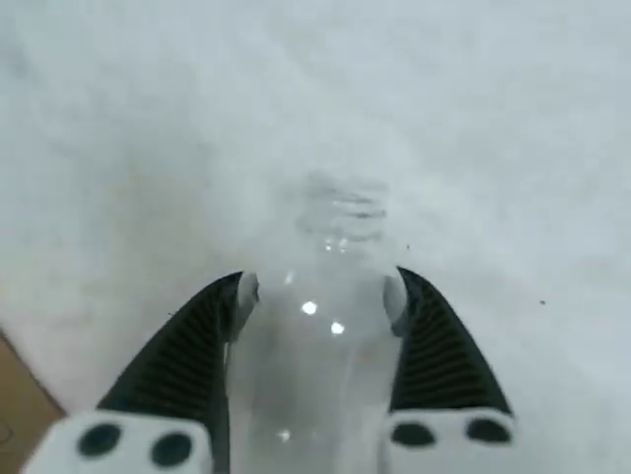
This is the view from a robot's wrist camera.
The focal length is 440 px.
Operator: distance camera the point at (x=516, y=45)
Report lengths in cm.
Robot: 10.8 cm.
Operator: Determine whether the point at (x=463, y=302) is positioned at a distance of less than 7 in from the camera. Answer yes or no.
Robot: Yes.
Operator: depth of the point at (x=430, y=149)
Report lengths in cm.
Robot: 11.7 cm.
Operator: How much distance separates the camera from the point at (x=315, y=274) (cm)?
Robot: 13.2 cm.
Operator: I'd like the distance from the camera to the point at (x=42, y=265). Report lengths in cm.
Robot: 15.3 cm.
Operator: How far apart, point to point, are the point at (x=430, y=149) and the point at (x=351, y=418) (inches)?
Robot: 3.3 in.
